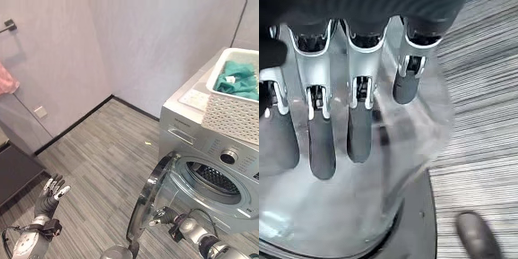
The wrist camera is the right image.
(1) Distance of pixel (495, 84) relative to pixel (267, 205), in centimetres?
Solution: 53.8 cm
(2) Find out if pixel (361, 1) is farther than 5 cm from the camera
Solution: yes
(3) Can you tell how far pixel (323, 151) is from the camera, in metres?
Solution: 0.156 m
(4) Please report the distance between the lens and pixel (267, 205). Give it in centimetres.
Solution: 15.8 cm
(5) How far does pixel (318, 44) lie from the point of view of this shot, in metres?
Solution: 0.121 m
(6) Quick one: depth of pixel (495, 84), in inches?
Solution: 23.8 in
